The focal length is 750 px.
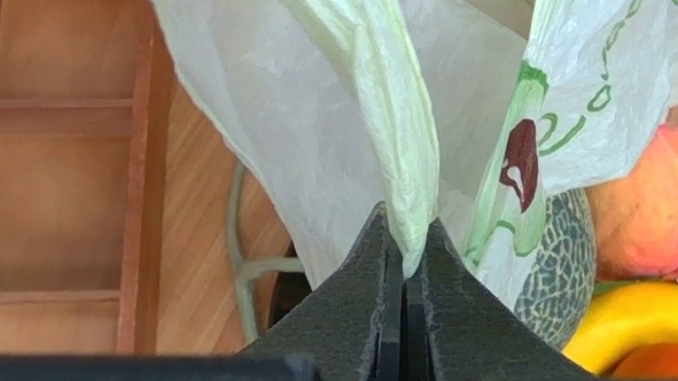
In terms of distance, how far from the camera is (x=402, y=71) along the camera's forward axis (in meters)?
0.131

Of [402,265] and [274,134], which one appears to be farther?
[274,134]

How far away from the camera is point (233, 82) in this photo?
0.179 meters

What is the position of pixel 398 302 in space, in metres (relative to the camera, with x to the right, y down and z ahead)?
(0.008, 0.015, 0.101)

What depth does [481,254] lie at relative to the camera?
0.167 metres

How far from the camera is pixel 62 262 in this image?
372 millimetres

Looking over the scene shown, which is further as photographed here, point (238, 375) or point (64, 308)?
point (64, 308)

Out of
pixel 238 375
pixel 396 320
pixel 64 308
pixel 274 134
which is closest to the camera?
pixel 238 375

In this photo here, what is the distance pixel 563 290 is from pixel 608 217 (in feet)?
0.195

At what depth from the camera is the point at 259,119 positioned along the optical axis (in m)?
0.180

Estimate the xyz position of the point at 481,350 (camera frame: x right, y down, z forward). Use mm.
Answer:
(16, 17, 82)

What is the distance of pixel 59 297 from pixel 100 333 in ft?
0.135

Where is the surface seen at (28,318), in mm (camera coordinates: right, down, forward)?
(-144, 59, 366)

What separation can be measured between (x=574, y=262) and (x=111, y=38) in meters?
0.262

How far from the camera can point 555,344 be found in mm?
271

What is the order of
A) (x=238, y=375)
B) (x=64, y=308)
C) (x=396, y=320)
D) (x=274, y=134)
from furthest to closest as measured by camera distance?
(x=64, y=308), (x=274, y=134), (x=396, y=320), (x=238, y=375)

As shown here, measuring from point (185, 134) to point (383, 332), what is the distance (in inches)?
12.38

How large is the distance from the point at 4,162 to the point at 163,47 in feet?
0.312

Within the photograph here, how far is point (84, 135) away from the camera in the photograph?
38.3 cm

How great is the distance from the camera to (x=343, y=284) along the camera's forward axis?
4.17 inches

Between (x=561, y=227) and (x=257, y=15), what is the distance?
146 millimetres

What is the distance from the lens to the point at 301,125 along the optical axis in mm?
175

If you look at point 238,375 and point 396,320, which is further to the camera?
point 396,320
